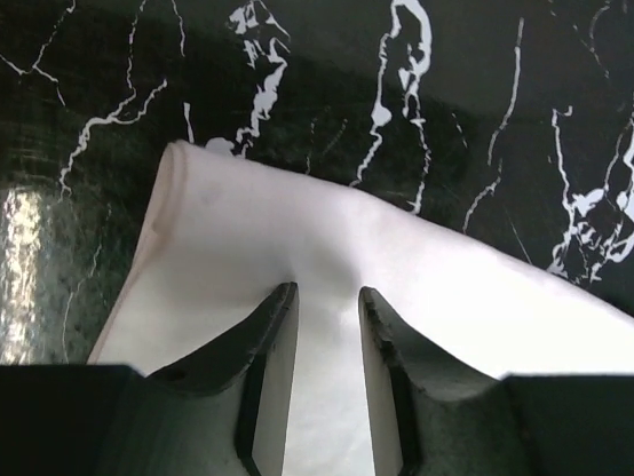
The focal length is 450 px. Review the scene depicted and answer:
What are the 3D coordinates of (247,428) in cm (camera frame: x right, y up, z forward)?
(-1.0, -2.7, 6.3)

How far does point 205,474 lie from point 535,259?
0.585 feet

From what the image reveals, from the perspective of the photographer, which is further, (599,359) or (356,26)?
(599,359)

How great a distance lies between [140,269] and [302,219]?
5.0 cm

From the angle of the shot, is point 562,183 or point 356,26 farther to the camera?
point 562,183

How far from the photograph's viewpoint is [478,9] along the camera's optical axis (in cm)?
15.6

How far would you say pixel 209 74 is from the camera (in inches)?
5.19

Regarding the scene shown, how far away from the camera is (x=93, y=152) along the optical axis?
0.127m

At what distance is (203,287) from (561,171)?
0.154m

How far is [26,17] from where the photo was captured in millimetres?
114

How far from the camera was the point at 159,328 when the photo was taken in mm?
136

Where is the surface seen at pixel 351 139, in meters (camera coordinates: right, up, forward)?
(0.012, 0.034, 0.151)

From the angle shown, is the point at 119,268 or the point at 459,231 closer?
the point at 119,268

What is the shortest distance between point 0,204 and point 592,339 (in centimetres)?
23.6

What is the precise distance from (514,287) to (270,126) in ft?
0.381

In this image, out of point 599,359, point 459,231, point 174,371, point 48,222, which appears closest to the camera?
point 174,371

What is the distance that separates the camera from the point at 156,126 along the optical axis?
0.130 m

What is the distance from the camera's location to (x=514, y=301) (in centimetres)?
18.1

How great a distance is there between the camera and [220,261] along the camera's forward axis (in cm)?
13.7

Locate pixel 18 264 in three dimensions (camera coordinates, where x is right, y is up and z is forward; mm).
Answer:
(-84, -8, 127)

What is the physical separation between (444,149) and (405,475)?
0.413 ft

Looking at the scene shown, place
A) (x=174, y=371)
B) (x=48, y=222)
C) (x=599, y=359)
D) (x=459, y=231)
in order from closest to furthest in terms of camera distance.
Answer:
(x=174, y=371)
(x=48, y=222)
(x=459, y=231)
(x=599, y=359)

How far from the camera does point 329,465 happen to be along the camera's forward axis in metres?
0.174
